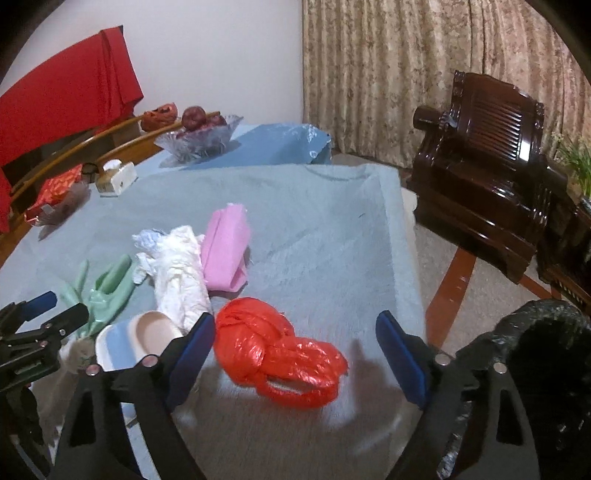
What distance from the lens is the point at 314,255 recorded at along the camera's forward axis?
0.22 meters

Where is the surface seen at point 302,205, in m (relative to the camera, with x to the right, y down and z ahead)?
(0.009, -0.059, 0.290)

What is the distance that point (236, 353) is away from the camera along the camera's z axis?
0.387ft

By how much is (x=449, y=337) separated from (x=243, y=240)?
786mm

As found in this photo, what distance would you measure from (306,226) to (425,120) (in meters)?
1.01

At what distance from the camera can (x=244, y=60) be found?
1.45m

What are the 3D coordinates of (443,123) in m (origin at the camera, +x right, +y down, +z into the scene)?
(0.717, -0.622, 0.795)

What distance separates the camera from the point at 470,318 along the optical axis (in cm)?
65.6

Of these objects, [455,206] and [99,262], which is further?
[455,206]

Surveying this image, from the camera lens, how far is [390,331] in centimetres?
9.2

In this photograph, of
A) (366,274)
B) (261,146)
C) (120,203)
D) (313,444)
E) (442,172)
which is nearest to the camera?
(313,444)

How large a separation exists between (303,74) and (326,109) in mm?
514

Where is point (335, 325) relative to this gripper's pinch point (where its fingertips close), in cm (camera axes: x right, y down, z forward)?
(2.9, 1.8, 3.2)

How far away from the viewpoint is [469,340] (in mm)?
590

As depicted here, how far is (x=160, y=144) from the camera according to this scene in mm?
506

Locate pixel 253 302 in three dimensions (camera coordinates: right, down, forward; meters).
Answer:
(-0.027, 0.033, 0.144)

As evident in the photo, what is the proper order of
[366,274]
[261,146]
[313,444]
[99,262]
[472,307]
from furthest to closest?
[472,307]
[261,146]
[99,262]
[366,274]
[313,444]

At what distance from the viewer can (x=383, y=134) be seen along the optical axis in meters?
1.77

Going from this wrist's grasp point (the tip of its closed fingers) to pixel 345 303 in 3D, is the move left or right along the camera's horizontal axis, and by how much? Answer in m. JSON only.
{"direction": "right", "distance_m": 0.039}

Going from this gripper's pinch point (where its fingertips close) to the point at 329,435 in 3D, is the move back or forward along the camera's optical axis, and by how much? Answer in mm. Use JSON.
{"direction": "back", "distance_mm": 28}

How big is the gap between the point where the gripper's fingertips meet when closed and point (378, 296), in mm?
69

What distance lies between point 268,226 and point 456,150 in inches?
61.30

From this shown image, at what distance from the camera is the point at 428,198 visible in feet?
3.28

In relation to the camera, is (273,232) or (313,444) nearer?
(313,444)

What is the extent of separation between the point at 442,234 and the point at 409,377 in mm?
1251

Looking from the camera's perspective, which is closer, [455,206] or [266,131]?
[266,131]

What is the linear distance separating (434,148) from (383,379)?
1179 mm
